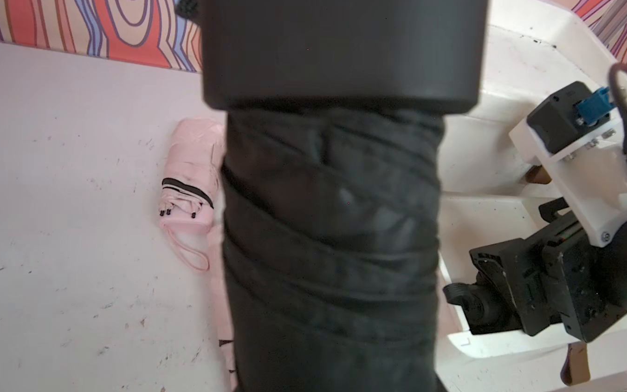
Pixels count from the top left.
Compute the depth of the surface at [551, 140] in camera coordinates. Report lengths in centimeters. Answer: 20.2 cm
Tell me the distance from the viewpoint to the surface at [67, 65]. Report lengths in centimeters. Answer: 49.2 cm
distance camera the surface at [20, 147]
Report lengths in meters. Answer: 0.387 m
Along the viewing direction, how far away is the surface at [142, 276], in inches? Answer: 12.9 in
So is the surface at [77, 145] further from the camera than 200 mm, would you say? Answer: yes
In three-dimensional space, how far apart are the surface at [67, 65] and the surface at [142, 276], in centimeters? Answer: 36.4 cm
